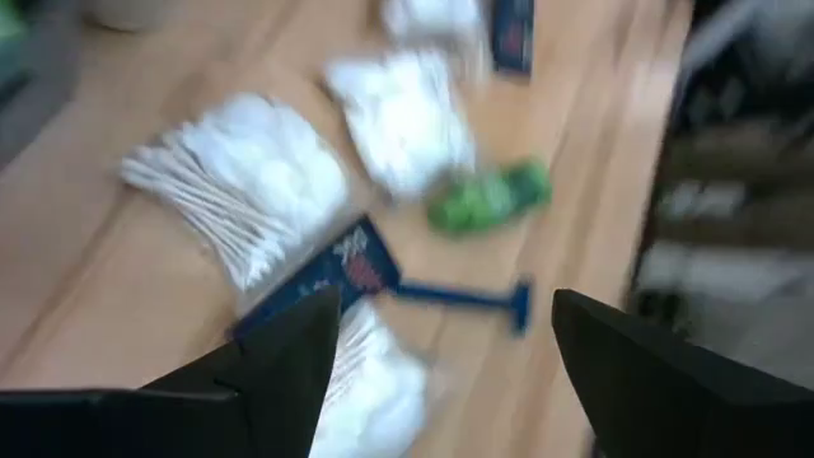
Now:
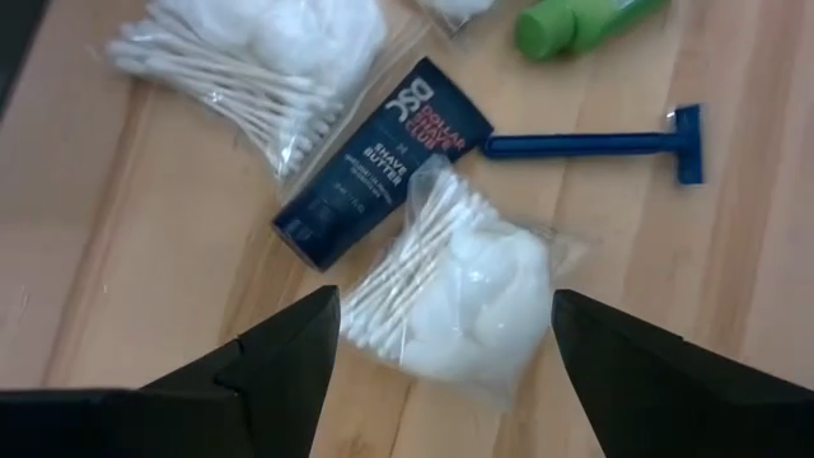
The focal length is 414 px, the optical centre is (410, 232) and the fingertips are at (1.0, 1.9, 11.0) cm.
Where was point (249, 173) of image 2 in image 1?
[209, 281]
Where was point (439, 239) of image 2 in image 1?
[356, 360]
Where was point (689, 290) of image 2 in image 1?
[509, 414]
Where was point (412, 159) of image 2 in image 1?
[345, 294]
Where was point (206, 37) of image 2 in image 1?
[213, 176]
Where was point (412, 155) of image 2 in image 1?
[348, 293]
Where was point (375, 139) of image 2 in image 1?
[322, 274]
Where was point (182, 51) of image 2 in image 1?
[188, 181]
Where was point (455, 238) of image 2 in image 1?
[367, 360]
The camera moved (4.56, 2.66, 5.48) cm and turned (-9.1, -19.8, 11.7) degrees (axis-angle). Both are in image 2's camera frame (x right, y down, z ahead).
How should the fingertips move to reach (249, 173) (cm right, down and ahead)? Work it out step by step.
Same point in image 1: (209, 281)
Lens distortion: small
Without the rotation = (209, 281) rotated by (9.1, 19.8, -11.7) degrees = (372, 235)
Parallax in x = 372 - 249 = 123 px
Pixels from centre = 372 - 410 = -38 px
Depth = (focal length * move right - pixels from centre * move ahead) / parallax = (414 * 4.56 - (-38) * 5.48) / 123 = (1887.84 - (-208.24)) / 123 = 2096.08 / 123 = 17.0 cm
Right of the camera = (x - centre x) * depth / focal length = (249 - 410) * 17.0 / 414 = -6.6 cm
Down from the camera = (y - centre y) * depth / focal length = (173 - 232) * 17.0 / 414 = -2.4 cm
Offset = (right, down, depth) - fingertips = (-6.6, -2.4, 17.0) - (1.0, 1.9, 11.0) = (-7.6, -4.3, 6.0) cm
Between the fingers? no
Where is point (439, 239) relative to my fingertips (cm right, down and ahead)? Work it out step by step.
Same point in image 1: (356, 360)
Lens distortion: small
Without the rotation = (356, 360) rotated by (9.1, 19.8, -11.7) degrees = (520, 286)
Parallax in x = 520 - 439 = 81 px
Pixels from centre = 520 - 410 = 110 px
Depth = (focal length * move right - pixels from centre * move ahead) / parallax = (414 * 4.56 - 110 * 5.48) / 81 = (1887.84 - 602.8) / 81 = 1285.04 / 81 = 15.9 cm
Right of the camera = (x - centre x) * depth / focal length = (439 - 410) * 15.9 / 414 = 1.1 cm
Down from the camera = (y - centre y) * depth / focal length = (239 - 232) * 15.9 / 414 = 0.3 cm
Offset = (right, down, depth) - fingertips = (1.1, 0.3, 15.9) - (1.0, 1.9, 11.0) = (0.1, -1.6, 4.9) cm
Between the fingers? no
